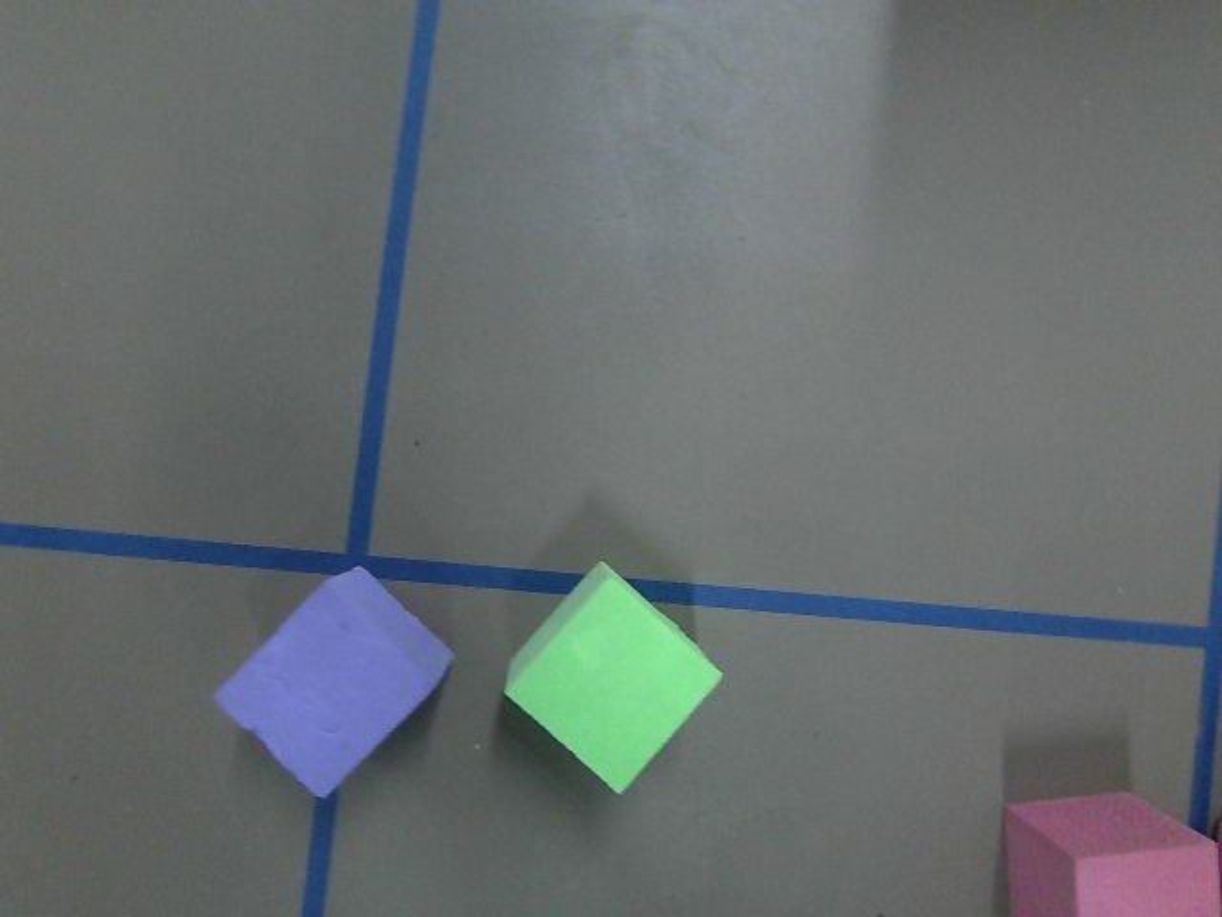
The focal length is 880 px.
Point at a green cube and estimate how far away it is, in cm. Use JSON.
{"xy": [608, 677], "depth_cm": 33.8}
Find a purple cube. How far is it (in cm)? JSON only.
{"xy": [346, 669], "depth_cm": 33.5}
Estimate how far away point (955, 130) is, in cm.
41.0
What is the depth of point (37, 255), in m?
0.387
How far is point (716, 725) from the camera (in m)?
0.401
